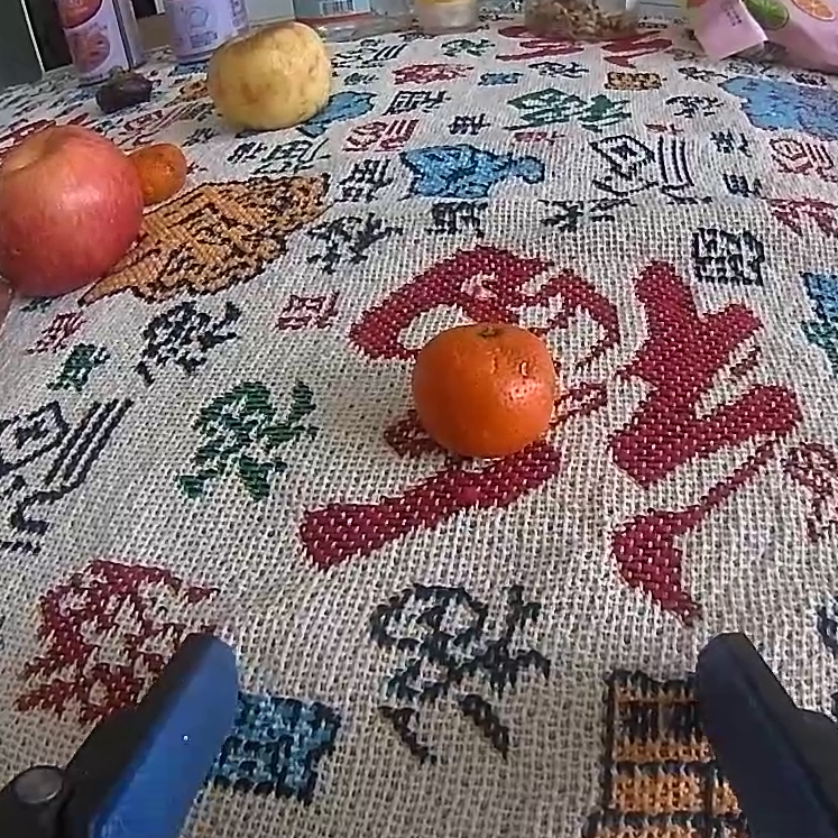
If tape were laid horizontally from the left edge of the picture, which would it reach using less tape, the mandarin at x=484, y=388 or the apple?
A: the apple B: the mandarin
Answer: A: the apple
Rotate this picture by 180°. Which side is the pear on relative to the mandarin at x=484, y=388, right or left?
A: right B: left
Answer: A: right
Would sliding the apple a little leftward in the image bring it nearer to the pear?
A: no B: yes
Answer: A: no
